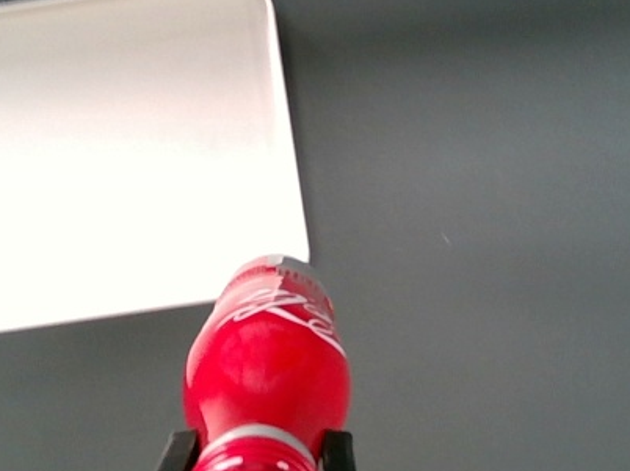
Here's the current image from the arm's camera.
I want to know how far the coke bottle at column 265, row 379 is from the point at column 193, row 191. Report lengths in cm. Format: JSON
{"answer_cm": 38.9}

Given 35cm, is the coke bottle at column 265, row 379 nearer the camera than that? Format: JSON
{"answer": true}

Camera-to-point at column 575, row 41 range in cm? Format: JSON
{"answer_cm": 53.5}

What's the camera's distance to the point at column 599, row 457 in cm? Format: JSON
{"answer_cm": 58.9}

